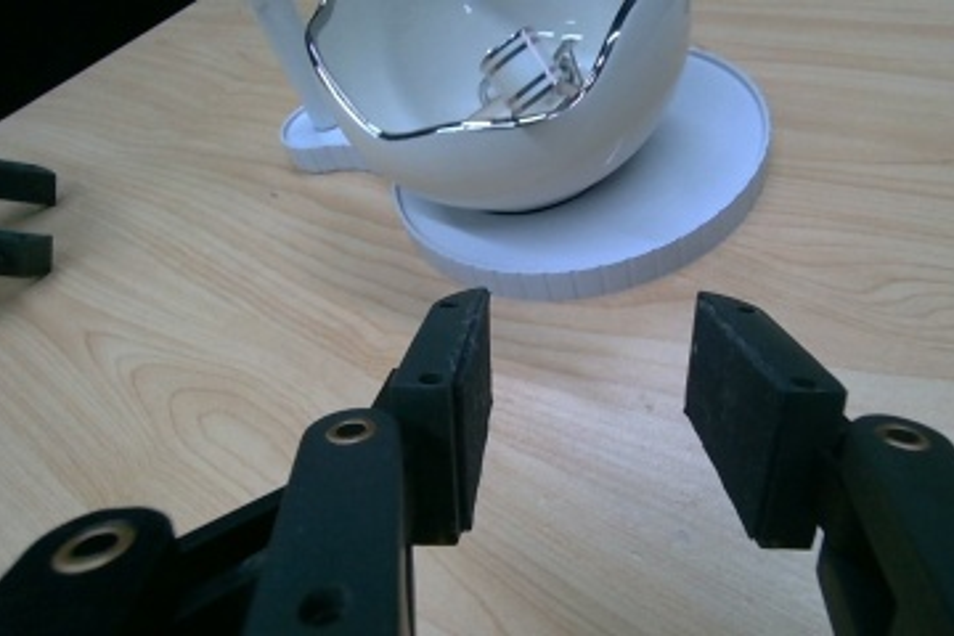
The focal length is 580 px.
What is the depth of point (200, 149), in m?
0.357
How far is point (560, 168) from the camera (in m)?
0.191
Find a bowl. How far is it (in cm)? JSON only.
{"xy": [512, 112], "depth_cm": 17.3}
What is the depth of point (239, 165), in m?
0.334
